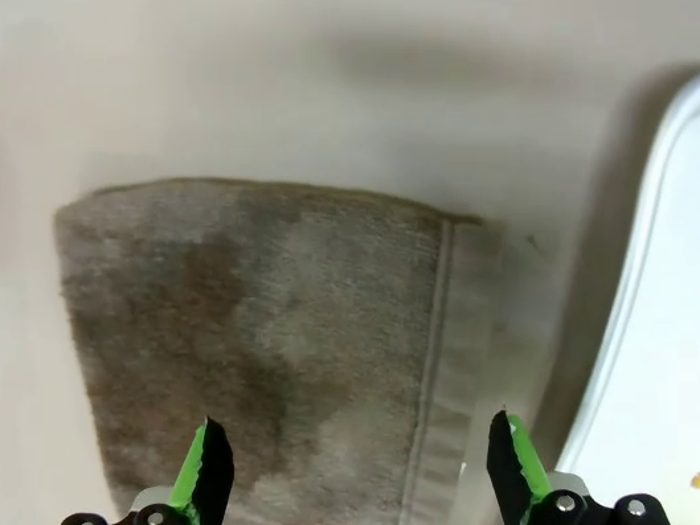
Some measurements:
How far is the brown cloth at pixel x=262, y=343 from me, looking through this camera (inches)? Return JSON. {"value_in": 6.8}
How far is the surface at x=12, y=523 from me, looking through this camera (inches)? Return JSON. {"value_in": 10.0}
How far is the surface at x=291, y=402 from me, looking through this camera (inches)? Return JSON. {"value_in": 7.1}
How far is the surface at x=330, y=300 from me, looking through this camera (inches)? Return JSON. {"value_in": 6.5}
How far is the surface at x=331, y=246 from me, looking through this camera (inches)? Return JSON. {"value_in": 6.2}
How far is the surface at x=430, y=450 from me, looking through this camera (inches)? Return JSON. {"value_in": 6.8}
